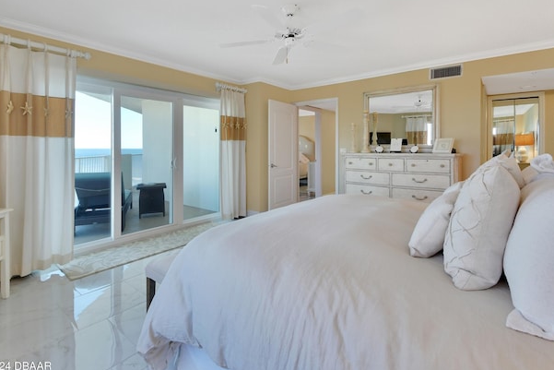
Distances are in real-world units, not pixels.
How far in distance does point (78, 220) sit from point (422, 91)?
16.4 feet

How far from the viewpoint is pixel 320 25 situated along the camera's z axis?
8.08 feet

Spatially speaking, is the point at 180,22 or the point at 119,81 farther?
the point at 119,81

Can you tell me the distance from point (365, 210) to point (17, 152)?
316 cm

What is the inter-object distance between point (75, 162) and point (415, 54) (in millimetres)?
4423

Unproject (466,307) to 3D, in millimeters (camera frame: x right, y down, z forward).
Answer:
(543, 351, 840)

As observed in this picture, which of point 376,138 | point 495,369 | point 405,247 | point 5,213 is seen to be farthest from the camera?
point 376,138

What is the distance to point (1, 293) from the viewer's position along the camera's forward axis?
240 cm

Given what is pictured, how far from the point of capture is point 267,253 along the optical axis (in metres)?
1.20

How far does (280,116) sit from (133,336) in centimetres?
415

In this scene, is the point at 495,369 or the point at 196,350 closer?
the point at 495,369

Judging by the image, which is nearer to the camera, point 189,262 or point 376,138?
point 189,262

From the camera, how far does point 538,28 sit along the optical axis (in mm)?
3099

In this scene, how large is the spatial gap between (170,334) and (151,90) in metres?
3.74

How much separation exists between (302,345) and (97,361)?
1437mm

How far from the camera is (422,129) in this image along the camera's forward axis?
4.36 m

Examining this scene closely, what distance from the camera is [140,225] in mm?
4175

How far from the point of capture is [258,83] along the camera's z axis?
5.01 meters

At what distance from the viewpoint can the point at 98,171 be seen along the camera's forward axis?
3692mm

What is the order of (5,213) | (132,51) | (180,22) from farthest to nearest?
(132,51), (180,22), (5,213)

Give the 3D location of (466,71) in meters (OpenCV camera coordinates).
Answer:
(2.55, -1.52, 3.96)

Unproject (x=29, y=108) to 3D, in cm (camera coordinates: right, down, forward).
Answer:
(-236, -73, 272)

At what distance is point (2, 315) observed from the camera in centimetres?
210
